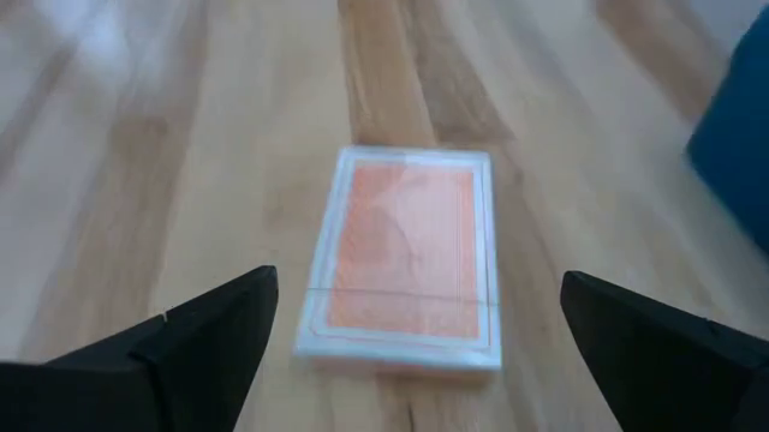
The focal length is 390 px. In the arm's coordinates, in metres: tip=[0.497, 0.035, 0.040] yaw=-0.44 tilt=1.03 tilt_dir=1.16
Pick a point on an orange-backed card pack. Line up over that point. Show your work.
Orange-backed card pack: pixel (399, 311)
Where the gripper would land: (420, 325)
Offset right in the image ≈ -0.007 m
Offset up in the image ≈ 0.006 m
Image right, in the arm's axes = (cos(yaw), sin(yaw)) = (cos(-0.44), sin(-0.44)) = (0.905, -0.426)
Image up, in the arm's axes = (-sin(yaw), cos(yaw)) = (0.426, 0.905)
Move = offset right × image right + offset up × image up = -0.007 × (0.905, -0.426) + 0.006 × (0.426, 0.905) = (-0.004, 0.008) m
Goal = tip + move = (0.497, 0.035) + (-0.004, 0.008) = (0.493, 0.043) m
Length of the move = √((-0.004)² + 0.008²) = 0.009 m
Lined up before the move (within 0.02 m)? 0.009 < 0.02, so yes
